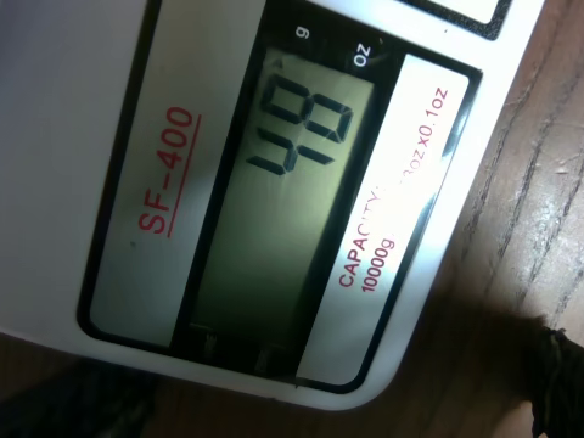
From the image, estimate how long the display at (310, 101) really is. (in meters) Answer in JSON.

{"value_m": 0.053}

Tell me if the display at (310, 101) would slide into a 0.04 m opening without touching the sides. Answer in JSON.

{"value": true}

